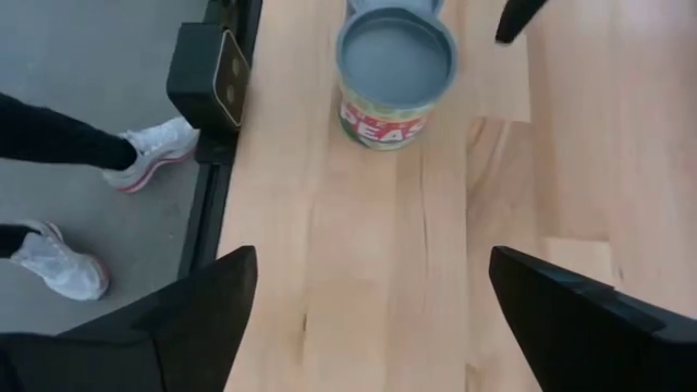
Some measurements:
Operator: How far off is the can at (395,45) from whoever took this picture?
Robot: 19.3 cm.
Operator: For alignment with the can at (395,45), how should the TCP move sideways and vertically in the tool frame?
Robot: Right by 1.7 cm and up by 6.6 cm.
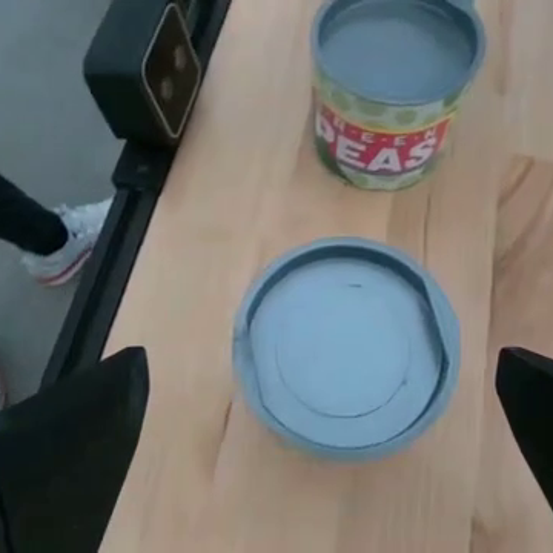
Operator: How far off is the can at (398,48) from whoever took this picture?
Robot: 19.0 cm.
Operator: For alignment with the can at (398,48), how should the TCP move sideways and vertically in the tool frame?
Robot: Right by 3.3 cm and up by 7.2 cm.
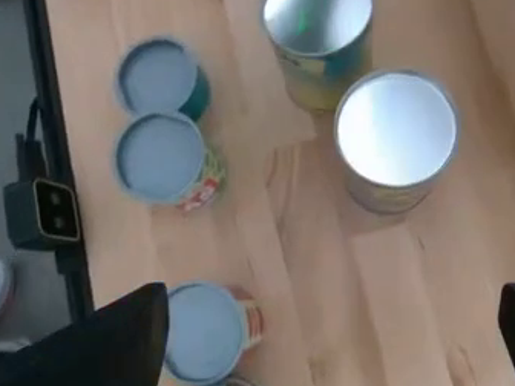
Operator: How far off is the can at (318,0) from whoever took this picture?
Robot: 28.9 cm.
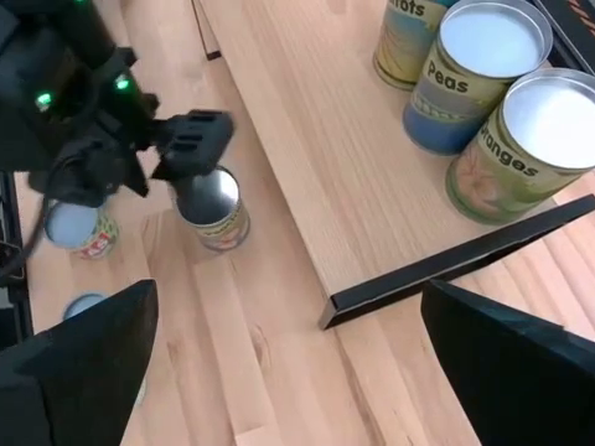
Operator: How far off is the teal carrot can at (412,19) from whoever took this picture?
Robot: 29.5 cm.
